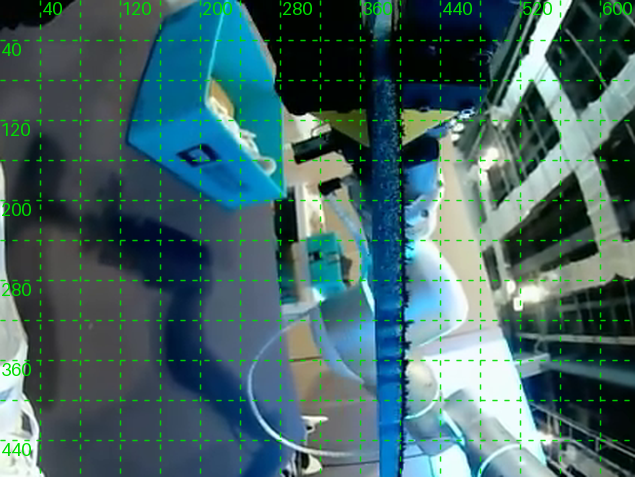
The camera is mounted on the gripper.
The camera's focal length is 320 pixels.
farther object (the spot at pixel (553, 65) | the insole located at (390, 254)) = the spot at pixel (553, 65)
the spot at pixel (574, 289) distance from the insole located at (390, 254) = 548 centimeters
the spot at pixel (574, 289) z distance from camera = 375 centimeters
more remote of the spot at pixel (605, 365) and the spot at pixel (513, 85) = the spot at pixel (513, 85)
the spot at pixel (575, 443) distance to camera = 323 centimeters
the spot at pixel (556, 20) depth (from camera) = 312 centimeters
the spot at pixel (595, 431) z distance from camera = 286 centimeters
